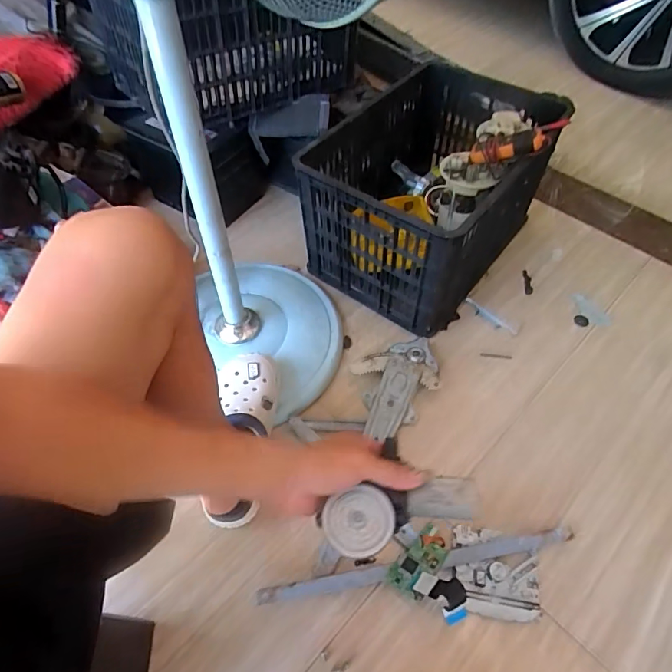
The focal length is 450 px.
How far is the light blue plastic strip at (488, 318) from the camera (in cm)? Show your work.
Edges: (464, 300), (517, 332)
Physical span ≈ 12.6 cm
Span in pixels = sqrt((517 - 464)^2 + (332 - 300)^2) = 62 px
Depth = focal length * physical span / span in pixels = 450 * 12.6 / 62 = 91.5 cm
